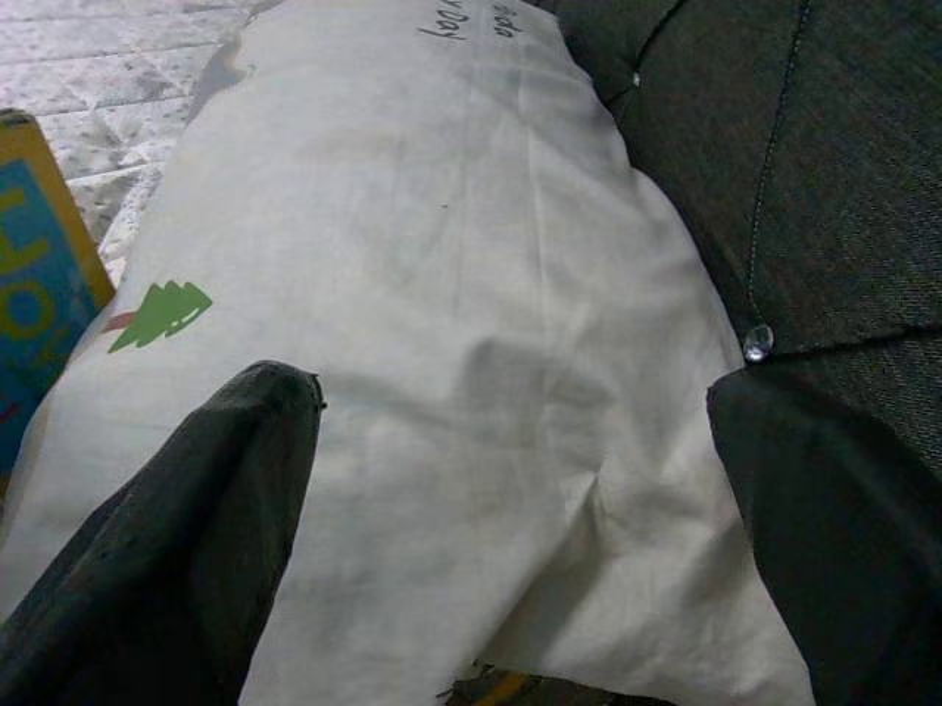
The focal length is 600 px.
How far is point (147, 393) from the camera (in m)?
0.253
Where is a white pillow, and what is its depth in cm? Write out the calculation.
Location: (409, 214)
Endpoints: (81, 352), (738, 352)
Apparent span = 738 - 81 = 657 px
Real span ≈ 29.3 cm
Depth = focal length × real span / apparent span = 600 × 29.3 / 657 = 26.8 cm
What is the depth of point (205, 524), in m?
0.062
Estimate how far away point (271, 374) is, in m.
0.091
